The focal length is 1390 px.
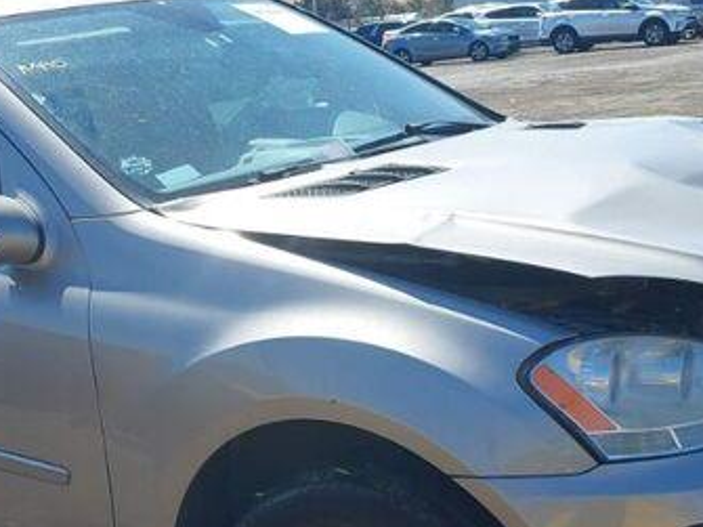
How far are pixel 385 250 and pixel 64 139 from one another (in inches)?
37.7

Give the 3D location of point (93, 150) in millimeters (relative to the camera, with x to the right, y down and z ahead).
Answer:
(-632, -277, 3396)

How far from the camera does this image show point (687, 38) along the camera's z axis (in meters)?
43.9

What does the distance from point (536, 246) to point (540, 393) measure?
32cm

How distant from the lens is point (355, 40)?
4.73 m

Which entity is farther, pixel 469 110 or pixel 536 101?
pixel 536 101

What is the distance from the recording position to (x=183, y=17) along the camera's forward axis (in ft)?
13.6

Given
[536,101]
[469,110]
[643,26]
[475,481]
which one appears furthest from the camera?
[643,26]

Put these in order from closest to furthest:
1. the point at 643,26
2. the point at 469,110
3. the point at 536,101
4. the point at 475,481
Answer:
1. the point at 475,481
2. the point at 469,110
3. the point at 536,101
4. the point at 643,26

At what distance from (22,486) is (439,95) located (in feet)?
6.40

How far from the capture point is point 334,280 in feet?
9.49

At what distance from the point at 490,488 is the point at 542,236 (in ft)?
1.76

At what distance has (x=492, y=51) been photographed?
44.9 meters

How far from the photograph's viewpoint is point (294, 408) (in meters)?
2.83

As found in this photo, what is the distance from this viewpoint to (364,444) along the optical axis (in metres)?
2.88

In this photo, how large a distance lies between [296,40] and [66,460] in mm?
1699

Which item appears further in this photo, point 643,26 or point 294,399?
point 643,26

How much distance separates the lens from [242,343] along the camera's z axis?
2911 mm

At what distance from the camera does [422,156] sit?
3739 millimetres

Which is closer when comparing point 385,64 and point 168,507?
point 168,507

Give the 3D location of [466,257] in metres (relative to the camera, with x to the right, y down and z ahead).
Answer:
(0.23, -0.01, 2.79)

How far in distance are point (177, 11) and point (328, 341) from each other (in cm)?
172

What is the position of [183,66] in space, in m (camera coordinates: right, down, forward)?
(-0.47, -0.54, 3.87)
